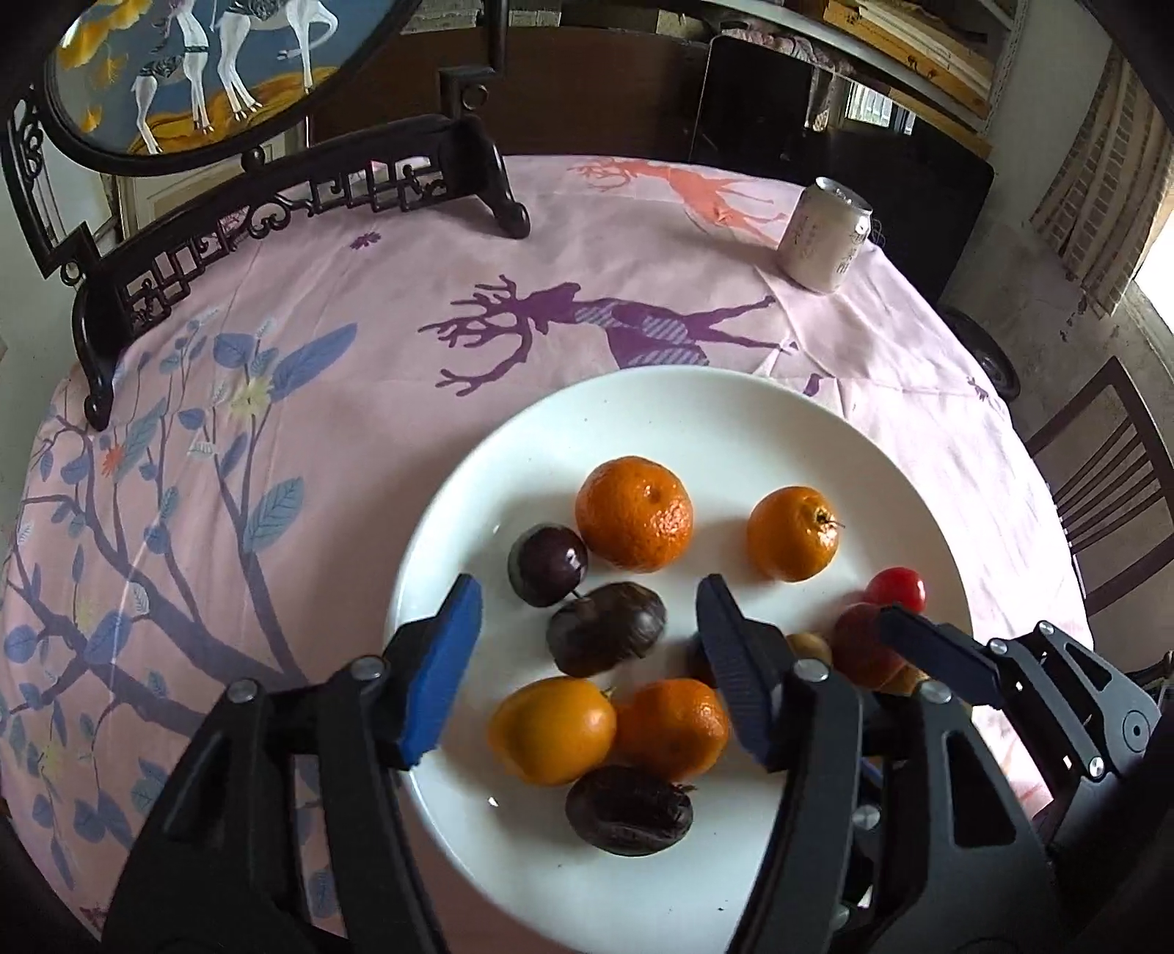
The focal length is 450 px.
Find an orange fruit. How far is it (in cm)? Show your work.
Location: (633, 508)
Endpoints: (583, 483), (688, 544)
Span in the image = √((688 - 583)² + (544 - 483)²) = 121 px
Physical span ≈ 4.6 cm
Depth = focal length × physical span / span in the image = 450 × 4.6 / 121 = 17.1 cm
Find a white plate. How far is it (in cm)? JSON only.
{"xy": [735, 435], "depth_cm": 21.2}
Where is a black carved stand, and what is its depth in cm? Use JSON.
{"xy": [348, 173], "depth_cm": 25.8}
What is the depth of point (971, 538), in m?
0.213
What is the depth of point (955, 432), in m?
0.259
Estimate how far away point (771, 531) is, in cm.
16.8
